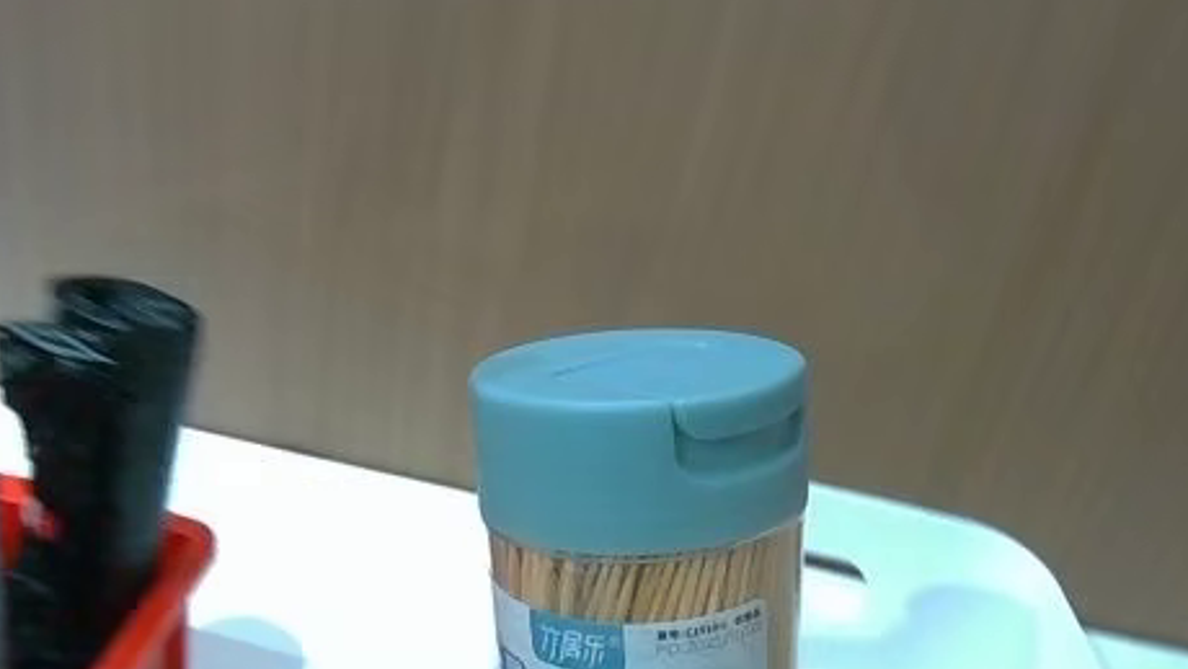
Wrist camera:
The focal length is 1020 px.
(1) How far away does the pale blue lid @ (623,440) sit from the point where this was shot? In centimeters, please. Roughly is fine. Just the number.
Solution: 11
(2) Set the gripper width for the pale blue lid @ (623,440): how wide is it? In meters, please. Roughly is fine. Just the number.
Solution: 0.04
